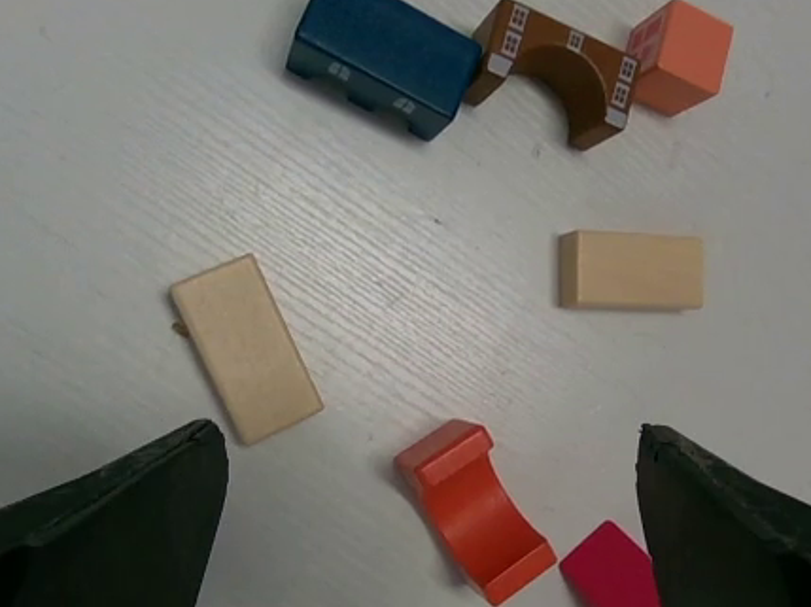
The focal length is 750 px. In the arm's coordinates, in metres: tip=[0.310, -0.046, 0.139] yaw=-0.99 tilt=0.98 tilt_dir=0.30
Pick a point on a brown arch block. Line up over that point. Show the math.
Brown arch block: pixel (526, 42)
Spot straight below the gripper: (318, 417)
Offset right in the image ~ 0.068 m
Offset up in the image ~ 0.133 m
Image right, in the arm's axes = (cos(yaw), sin(yaw)) = (cos(-0.99), sin(-0.99)) = (0.549, -0.836)
Image up, in the arm's axes = (-sin(yaw), cos(yaw)) = (0.836, 0.549)
Move = offset right * image right + offset up * image up = 0.068 * (0.549, -0.836) + 0.133 * (0.836, 0.549) = (0.149, 0.016) m
New position = tip + move = (0.310, -0.046) + (0.149, 0.016) = (0.459, -0.030) m
Distance to move = sqrt(0.149**2 + 0.016**2) = 0.150 m
Lined up before the move (within 0.02 m)? 0.150 >= 0.02, so no
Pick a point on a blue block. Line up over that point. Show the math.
Blue block: pixel (399, 65)
Spot straight below the gripper: (318, 417)
Offset right in the image ~ 0.022 m
Offset up in the image ~ 0.118 m
Image right, in the arm's axes = (cos(yaw), sin(yaw)) = (cos(-0.99), sin(-0.99)) = (0.549, -0.836)
Image up, in the arm's axes = (-sin(yaw), cos(yaw)) = (0.836, 0.549)
Move = offset right * image right + offset up * image up = 0.022 * (0.549, -0.836) + 0.118 * (0.836, 0.549) = (0.111, 0.046) m
New position = tip + move = (0.310, -0.046) + (0.111, 0.046) = (0.421, 0.000) m
Distance to move = sqrt(0.111**2 + 0.046**2) = 0.120 m
Lined up before the move (within 0.02 m)? 0.120 >= 0.02, so no
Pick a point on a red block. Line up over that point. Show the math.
Red block: pixel (609, 568)
Spot straight below the gripper: (318, 417)
Offset right in the image ~ 0.116 m
Offset up in the image ~ -0.063 m
Image right, in the arm's axes = (cos(yaw), sin(yaw)) = (cos(-0.99), sin(-0.99)) = (0.549, -0.836)
Image up, in the arm's axes = (-sin(yaw), cos(yaw)) = (0.836, 0.549)
Move = offset right * image right + offset up * image up = 0.116 * (0.549, -0.836) + (-0.063) * (0.836, 0.549) = (0.011, -0.132) m
New position = tip + move = (0.310, -0.046) + (0.011, -0.132) = (0.321, -0.178) m
Distance to move = sqrt(0.011**2 + (-0.132)**2) = 0.132 m
Lined up before the move (within 0.02 m)? 0.132 >= 0.02, so no
